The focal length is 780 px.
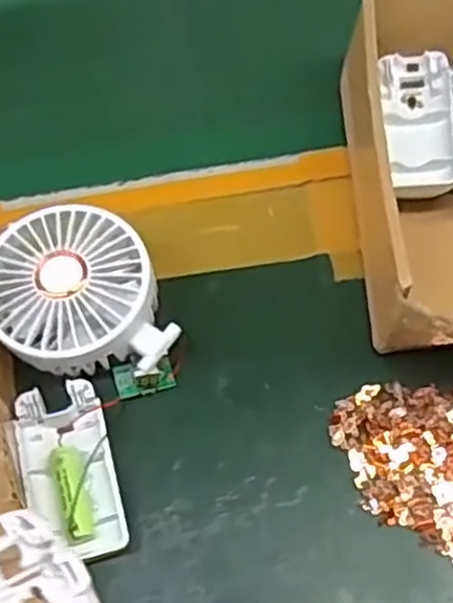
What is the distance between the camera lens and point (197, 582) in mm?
369

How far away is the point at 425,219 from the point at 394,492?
16.1 centimetres

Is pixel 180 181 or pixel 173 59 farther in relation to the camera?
pixel 173 59

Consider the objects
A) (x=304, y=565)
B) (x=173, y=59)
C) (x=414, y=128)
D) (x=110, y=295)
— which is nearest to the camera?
(x=304, y=565)

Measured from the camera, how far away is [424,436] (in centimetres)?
38.9

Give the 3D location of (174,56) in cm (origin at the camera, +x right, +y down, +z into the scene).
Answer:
(-3.3, -16.3, 56.0)

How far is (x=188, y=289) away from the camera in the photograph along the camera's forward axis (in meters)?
0.445

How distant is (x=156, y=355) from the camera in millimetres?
408

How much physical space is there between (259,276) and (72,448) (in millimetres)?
141

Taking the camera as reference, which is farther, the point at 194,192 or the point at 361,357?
the point at 194,192

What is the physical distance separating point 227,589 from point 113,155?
318 mm

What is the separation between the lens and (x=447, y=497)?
372mm

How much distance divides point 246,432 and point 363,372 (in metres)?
0.071

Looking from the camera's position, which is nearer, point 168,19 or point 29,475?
point 29,475

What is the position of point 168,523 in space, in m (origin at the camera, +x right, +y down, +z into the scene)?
(-0.029, 0.113, 0.385)

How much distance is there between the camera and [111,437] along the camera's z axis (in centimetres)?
40.7

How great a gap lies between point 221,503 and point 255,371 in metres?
0.076

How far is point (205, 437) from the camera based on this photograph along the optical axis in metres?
0.407

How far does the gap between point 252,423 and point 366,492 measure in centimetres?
7.1

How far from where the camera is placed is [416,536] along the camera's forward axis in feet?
1.203

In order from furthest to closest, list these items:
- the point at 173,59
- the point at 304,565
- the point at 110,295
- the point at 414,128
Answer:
the point at 173,59
the point at 414,128
the point at 110,295
the point at 304,565

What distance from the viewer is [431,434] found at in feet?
1.276

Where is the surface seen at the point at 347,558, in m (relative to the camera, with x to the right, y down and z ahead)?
(0.060, 0.127, 0.367)
